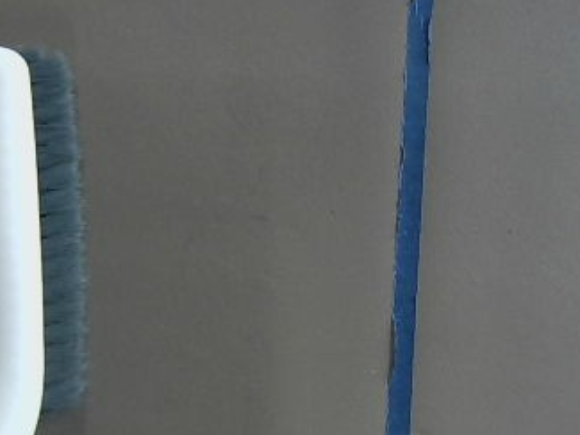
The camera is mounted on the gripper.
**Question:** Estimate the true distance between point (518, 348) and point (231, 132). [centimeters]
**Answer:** 15.1

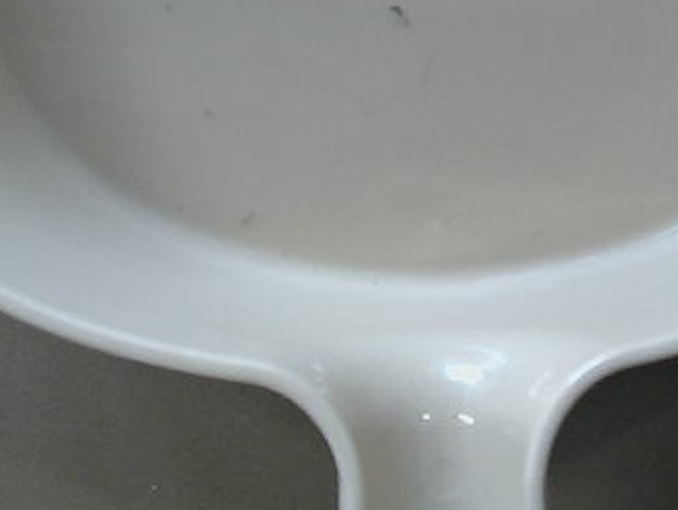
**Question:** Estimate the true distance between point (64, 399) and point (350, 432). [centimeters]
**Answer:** 7.0

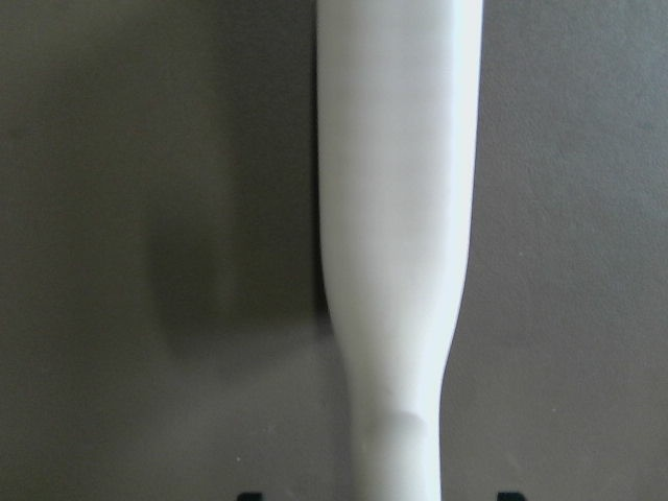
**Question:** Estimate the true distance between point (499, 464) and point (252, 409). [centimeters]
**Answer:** 10.3

